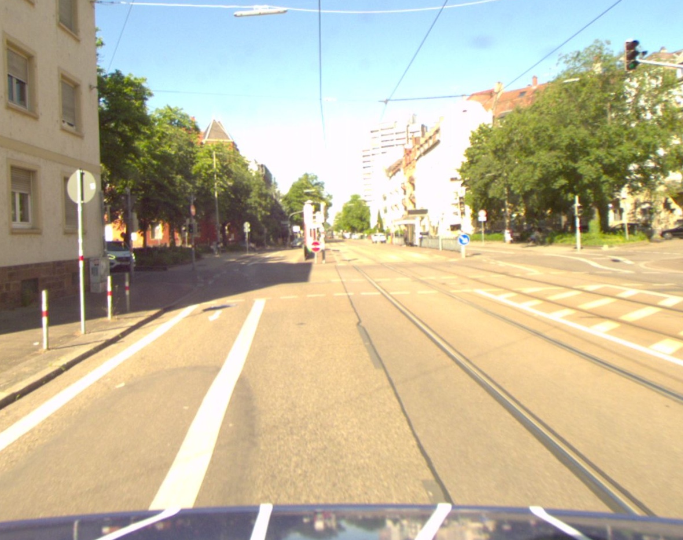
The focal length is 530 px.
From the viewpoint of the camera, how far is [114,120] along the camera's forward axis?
22759 millimetres

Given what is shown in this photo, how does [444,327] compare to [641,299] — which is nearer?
[444,327]

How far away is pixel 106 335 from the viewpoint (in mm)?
9560

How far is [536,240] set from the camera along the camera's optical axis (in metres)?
48.0

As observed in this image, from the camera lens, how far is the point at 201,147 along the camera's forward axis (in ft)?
186

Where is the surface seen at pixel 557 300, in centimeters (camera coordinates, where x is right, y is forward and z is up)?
(499, 1351, -69)

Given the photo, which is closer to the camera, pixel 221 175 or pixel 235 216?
pixel 221 175

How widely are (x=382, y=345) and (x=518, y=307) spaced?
201 inches

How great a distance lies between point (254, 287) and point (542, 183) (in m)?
25.8

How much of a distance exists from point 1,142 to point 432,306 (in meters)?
10.8

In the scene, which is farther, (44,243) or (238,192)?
(238,192)

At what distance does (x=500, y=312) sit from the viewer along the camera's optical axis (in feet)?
38.6

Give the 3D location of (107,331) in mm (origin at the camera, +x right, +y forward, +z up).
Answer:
(-4686, 9948, -1214)

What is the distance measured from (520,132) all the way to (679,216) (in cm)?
3139

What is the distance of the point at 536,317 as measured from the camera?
36.4 feet

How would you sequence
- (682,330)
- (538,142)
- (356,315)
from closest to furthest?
(682,330) < (356,315) < (538,142)

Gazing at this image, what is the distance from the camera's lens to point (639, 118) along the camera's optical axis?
36.8m

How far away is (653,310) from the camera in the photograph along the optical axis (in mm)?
11577

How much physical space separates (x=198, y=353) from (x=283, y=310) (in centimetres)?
495

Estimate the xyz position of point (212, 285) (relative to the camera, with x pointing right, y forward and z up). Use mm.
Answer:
(-5131, 19966, -614)

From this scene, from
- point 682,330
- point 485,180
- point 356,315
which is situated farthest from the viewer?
point 485,180

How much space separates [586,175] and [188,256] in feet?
86.8

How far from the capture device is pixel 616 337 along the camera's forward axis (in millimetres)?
8924
